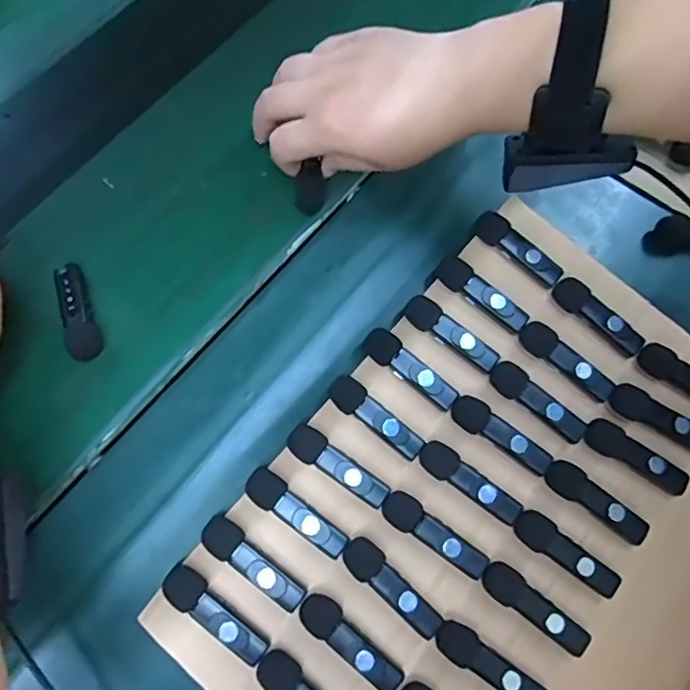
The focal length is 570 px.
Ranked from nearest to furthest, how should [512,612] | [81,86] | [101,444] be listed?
[512,612] → [101,444] → [81,86]

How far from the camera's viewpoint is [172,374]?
1.172 feet

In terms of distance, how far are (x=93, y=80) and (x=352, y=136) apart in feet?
1.592

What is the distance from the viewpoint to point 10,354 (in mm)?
353

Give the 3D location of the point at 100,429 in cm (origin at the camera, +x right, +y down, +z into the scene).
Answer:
(-15.0, 5.2, 35.0)

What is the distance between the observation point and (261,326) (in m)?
0.361

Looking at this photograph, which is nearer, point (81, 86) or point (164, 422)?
point (164, 422)

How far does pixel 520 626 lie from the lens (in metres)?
0.314

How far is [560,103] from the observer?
0.922ft

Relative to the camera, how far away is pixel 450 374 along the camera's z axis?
36.4 cm

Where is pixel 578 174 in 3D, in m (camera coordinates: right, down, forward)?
(0.136, -0.099, 0.330)

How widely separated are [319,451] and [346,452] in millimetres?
18

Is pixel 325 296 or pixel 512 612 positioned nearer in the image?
pixel 512 612

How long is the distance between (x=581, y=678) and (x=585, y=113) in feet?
0.976

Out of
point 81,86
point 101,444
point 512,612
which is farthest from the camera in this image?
point 81,86

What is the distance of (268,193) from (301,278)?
66mm

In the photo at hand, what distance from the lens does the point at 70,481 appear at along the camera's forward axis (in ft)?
1.111

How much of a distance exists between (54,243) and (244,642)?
0.277 m

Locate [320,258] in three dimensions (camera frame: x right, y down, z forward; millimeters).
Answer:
(-16, -58, 383)

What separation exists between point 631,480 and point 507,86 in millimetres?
238

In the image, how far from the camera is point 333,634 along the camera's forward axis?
0.994 ft

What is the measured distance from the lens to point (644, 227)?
1.319 ft

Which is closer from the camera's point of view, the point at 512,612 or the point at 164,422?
the point at 512,612
